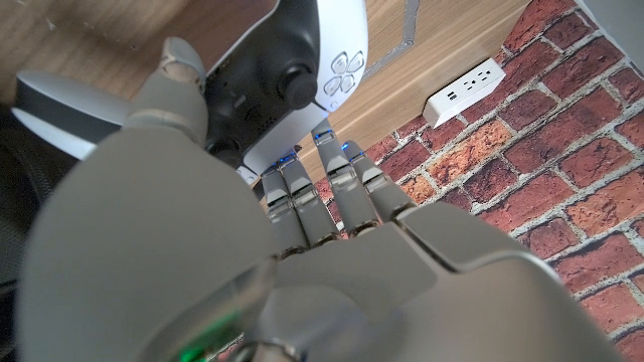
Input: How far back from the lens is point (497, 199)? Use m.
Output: about 0.468 m
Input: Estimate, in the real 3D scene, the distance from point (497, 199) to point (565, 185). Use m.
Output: about 0.108 m
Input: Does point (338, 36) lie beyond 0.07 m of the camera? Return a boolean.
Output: true
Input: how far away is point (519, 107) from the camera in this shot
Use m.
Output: about 0.473 m
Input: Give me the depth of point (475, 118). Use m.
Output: about 0.506 m
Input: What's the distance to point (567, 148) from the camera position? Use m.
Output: about 0.434 m
